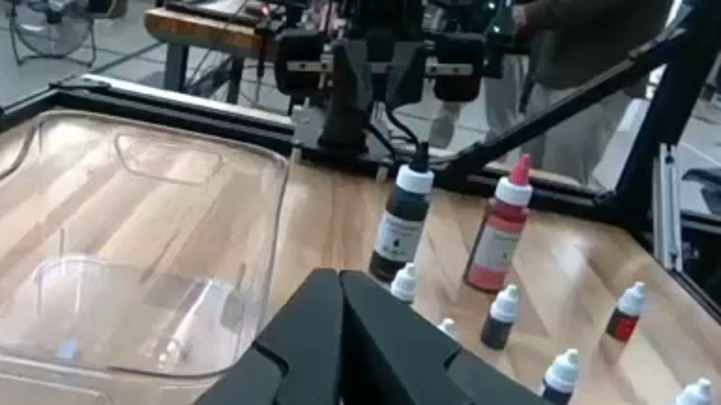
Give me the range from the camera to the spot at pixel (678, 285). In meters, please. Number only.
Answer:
0.649
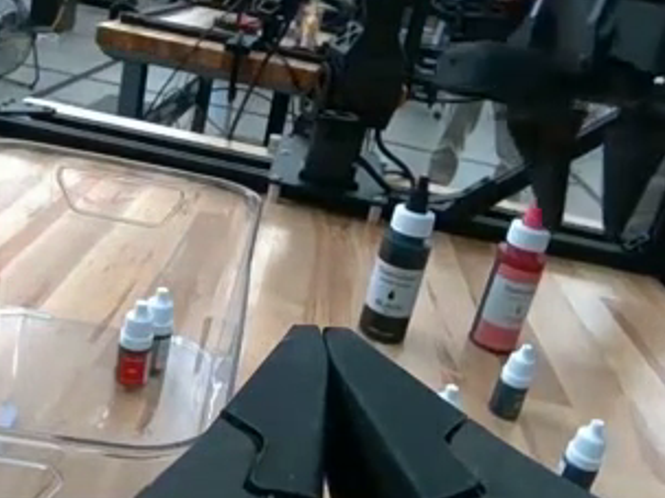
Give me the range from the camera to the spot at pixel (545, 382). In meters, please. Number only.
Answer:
0.510
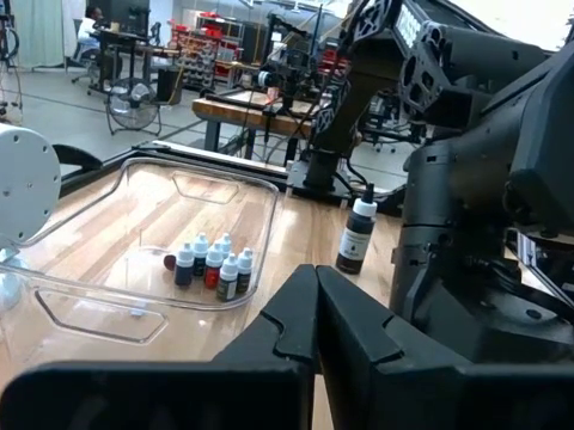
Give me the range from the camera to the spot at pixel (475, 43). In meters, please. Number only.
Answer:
0.219
